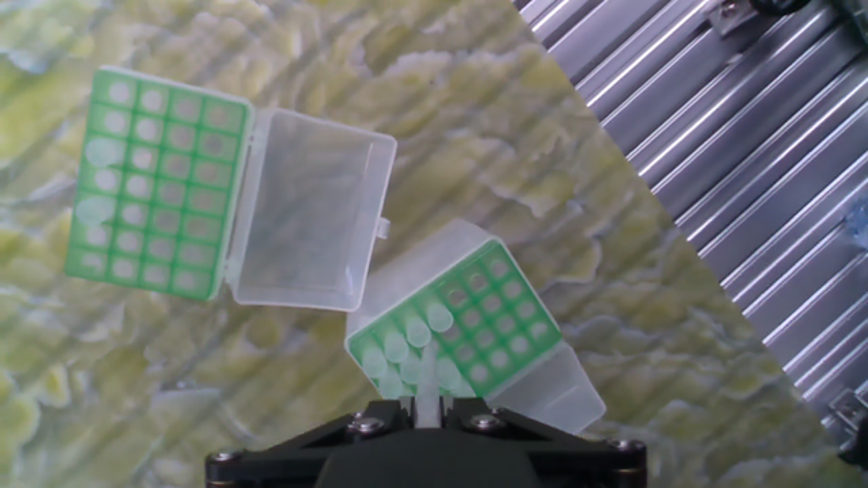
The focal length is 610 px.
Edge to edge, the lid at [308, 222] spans 103 millimeters.
